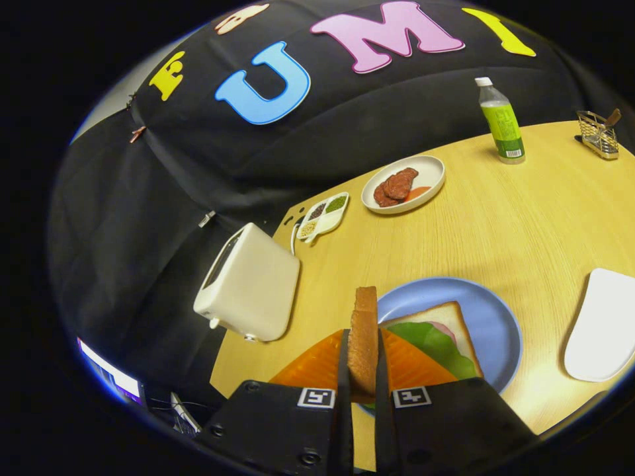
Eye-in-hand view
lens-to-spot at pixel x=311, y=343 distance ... 0.32 meters
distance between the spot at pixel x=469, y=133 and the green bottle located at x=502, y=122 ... 0.27 meters
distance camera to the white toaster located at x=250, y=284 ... 0.35 meters
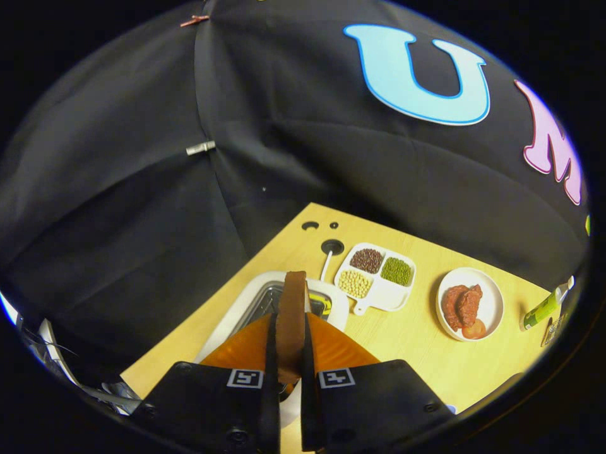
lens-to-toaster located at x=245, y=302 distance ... 0.21 meters
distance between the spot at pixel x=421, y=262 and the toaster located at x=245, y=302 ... 0.41 meters
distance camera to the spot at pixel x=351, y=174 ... 0.56 meters
